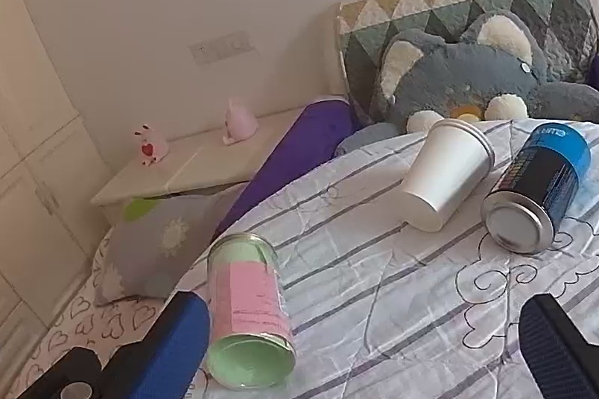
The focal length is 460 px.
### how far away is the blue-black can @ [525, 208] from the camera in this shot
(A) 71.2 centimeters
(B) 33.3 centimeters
(B)

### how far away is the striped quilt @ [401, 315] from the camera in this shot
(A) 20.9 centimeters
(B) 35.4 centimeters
(B)

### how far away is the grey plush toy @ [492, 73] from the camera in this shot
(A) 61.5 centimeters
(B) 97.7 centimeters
(B)

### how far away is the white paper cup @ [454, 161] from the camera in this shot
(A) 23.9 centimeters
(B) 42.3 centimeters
(B)

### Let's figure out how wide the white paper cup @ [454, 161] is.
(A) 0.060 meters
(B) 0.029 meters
(A)

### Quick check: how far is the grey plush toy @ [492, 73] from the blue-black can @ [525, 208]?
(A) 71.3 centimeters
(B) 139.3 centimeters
(A)

